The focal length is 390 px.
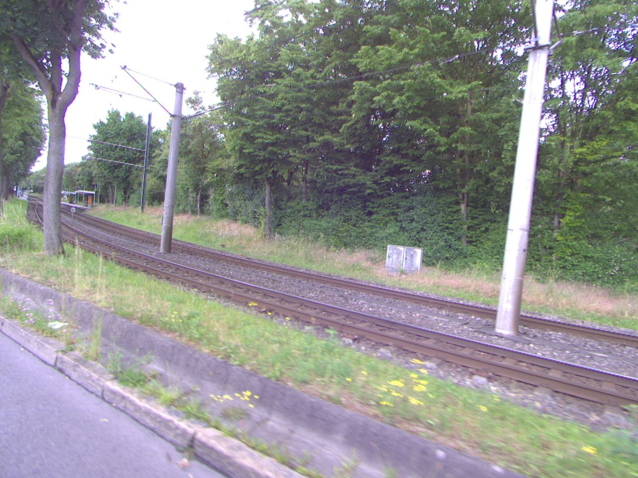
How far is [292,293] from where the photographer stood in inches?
403

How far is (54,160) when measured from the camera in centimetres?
831

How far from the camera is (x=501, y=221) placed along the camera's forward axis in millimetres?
16781

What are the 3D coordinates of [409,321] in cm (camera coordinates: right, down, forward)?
(191, 166, 811)

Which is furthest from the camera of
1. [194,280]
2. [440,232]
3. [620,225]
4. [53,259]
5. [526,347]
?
[440,232]

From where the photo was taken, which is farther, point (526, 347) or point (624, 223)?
point (624, 223)

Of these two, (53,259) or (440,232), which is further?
(440,232)

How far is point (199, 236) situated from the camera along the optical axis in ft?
87.6

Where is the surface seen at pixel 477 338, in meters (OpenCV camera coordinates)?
(2.97, 1.78, 7.13)

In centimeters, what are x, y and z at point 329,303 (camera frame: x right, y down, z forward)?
(25, 149, 935)

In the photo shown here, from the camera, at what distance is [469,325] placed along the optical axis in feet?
26.0

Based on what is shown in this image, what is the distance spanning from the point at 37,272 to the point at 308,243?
16584mm

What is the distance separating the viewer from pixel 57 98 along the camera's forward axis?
810 centimetres

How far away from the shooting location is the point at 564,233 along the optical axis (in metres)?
14.7

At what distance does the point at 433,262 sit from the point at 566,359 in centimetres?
1177

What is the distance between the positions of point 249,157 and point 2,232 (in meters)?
16.5

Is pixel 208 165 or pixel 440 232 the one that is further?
pixel 208 165

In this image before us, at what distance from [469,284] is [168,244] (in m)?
12.2

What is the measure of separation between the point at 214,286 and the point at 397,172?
13.8 meters

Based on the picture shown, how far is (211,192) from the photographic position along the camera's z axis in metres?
32.1

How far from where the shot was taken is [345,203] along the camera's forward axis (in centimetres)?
2097

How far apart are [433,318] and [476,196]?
33.7 ft

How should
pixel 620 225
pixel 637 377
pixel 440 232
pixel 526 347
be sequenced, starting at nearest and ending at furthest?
pixel 637 377 < pixel 526 347 < pixel 620 225 < pixel 440 232
